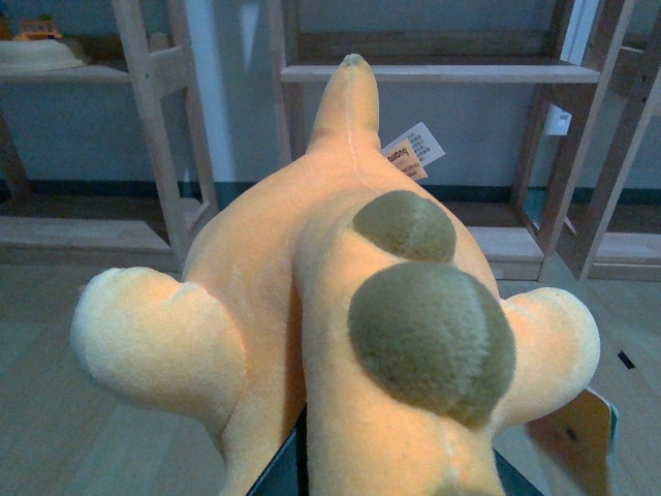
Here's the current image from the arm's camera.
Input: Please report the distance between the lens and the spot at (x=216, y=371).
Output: 11.5 cm, roughly.
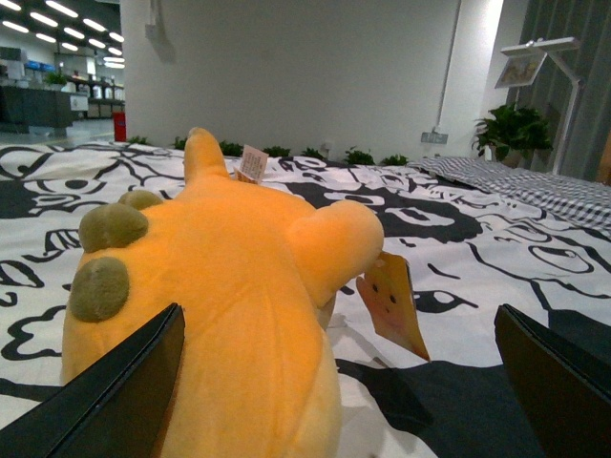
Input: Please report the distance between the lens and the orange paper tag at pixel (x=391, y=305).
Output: 23.7 cm, roughly.
